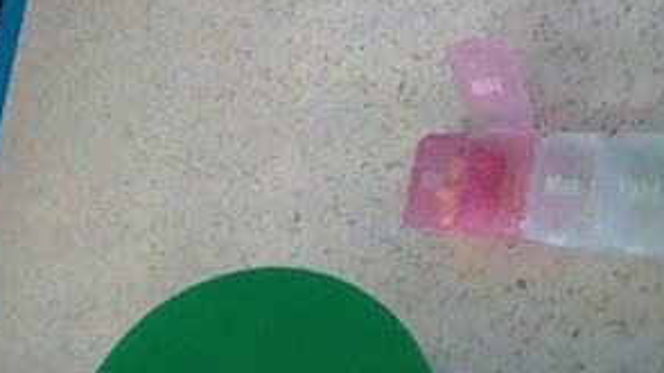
**Question:** For the pink lid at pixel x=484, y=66 to be kept by the crop, which half of the frame should be trimmed off, left or right?
**Answer:** Left.

**Question:** Say someone nudges the pink lid straight toward the middle of the picture. Would it slide right or left?
**Answer:** Left.

